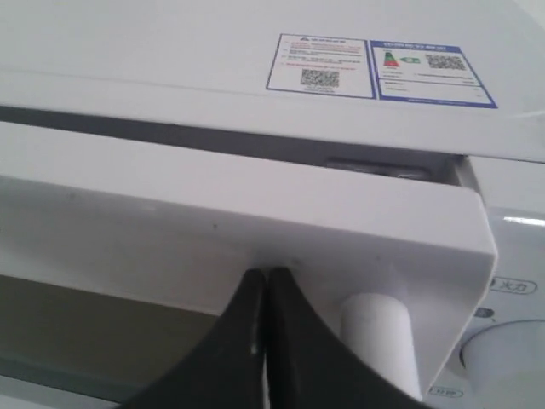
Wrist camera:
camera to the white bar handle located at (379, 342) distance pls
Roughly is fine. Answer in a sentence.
In this image, the depth of the white bar handle located at (379, 342) is roughly 11 cm.
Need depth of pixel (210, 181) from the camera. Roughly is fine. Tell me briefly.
The distance from the camera to pixel (210, 181) is 12 cm.
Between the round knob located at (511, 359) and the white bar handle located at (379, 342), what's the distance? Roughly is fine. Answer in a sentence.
In the real scene, the round knob located at (511, 359) and the white bar handle located at (379, 342) are separated by 7 cm, point to point.
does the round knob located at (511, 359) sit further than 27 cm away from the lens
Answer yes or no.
No.
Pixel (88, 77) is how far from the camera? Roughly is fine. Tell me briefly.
From the lens, pixel (88, 77) is about 18 cm away.
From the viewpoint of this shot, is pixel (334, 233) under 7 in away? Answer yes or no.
Yes.
